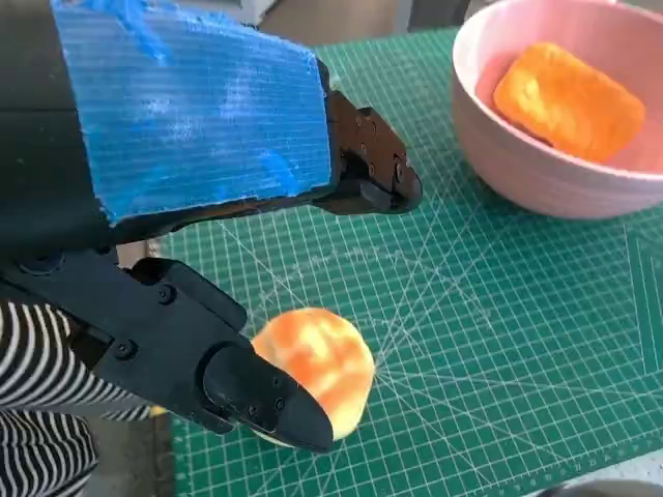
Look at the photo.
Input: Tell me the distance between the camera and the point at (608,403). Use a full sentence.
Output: The image puts the point at (608,403) at a depth of 25 cm.
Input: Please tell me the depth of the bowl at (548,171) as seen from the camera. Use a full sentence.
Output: The bowl at (548,171) has a depth from the camera of 24 cm.
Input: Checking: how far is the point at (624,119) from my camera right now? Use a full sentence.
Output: Measured from the camera, the point at (624,119) is 30 cm away.
